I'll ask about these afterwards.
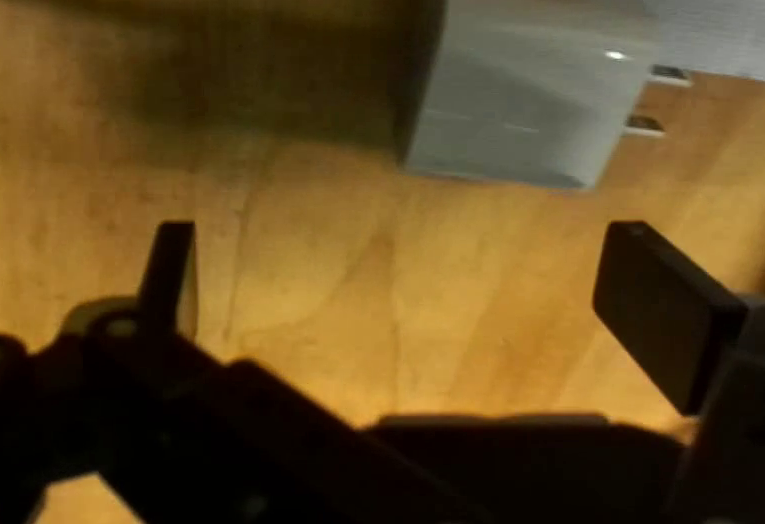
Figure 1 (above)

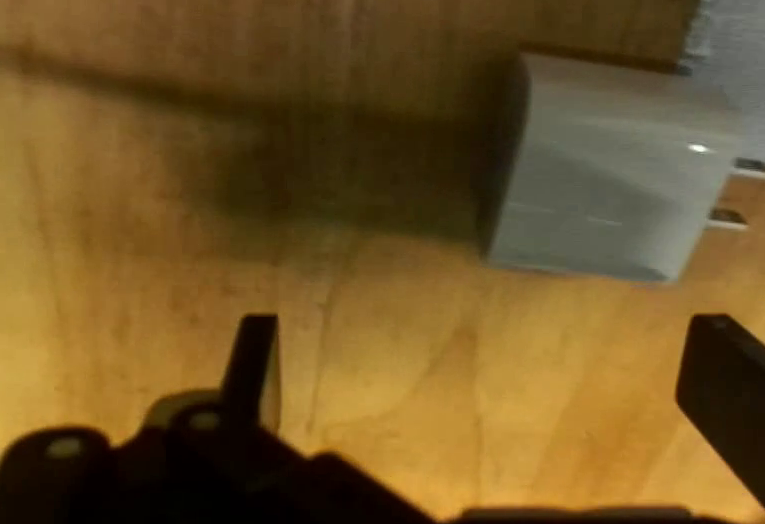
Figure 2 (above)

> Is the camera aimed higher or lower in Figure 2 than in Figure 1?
higher
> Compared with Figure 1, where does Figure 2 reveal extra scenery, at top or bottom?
top
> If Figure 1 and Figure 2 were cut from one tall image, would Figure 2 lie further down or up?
up
